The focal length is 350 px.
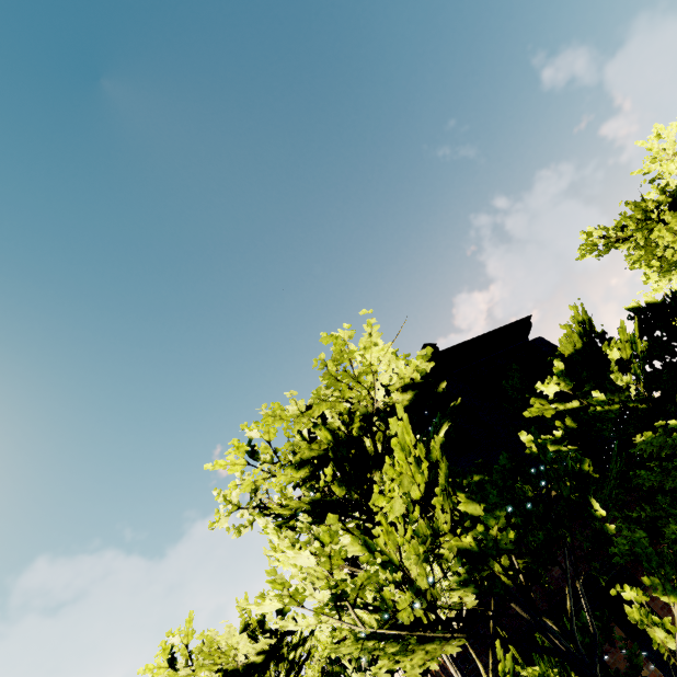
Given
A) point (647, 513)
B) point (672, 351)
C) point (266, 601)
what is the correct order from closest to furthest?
1. point (266, 601)
2. point (647, 513)
3. point (672, 351)

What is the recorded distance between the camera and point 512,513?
12.5 ft

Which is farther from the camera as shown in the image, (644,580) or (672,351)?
(672,351)

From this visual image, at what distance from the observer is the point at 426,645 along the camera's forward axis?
4.14 m

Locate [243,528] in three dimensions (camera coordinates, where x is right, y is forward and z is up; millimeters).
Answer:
(-1797, 6700, -3634)

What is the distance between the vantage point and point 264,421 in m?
5.12

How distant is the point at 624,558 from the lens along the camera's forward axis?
6874 mm

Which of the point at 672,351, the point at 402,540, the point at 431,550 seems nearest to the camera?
the point at 402,540

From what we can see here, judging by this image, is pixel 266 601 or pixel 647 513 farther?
pixel 647 513

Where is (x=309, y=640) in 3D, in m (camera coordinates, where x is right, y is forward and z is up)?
(-0.78, 9.57, -8.23)

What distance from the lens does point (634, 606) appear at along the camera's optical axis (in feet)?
15.1

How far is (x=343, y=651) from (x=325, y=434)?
2669mm

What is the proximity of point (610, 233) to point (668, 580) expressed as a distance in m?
18.8

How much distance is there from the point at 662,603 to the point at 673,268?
49.4 feet

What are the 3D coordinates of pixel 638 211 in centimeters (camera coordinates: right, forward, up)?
(1457, 1682, 609)

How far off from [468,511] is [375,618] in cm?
238

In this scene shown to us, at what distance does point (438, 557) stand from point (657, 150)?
2416 cm

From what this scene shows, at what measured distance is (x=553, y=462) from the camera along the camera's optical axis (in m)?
6.41

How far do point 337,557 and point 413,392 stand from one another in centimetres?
242

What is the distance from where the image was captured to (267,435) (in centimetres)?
713

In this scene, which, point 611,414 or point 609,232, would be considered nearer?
point 611,414

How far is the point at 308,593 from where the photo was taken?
408 centimetres

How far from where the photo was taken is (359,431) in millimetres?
6388
